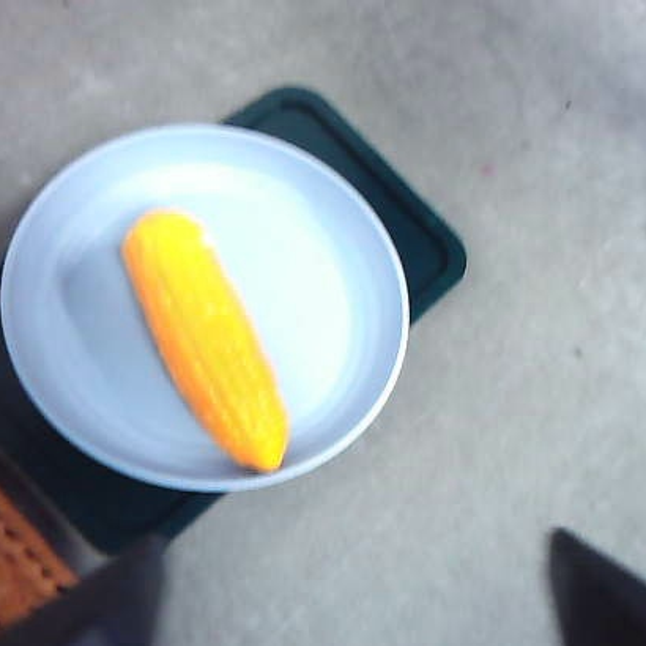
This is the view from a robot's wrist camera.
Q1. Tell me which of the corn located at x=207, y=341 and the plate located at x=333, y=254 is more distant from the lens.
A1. Looks like the plate.

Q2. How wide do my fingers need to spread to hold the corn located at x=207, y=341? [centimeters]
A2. 4.8 centimeters

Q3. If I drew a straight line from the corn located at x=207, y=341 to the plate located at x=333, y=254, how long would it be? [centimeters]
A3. Roughly 10.3 centimeters.

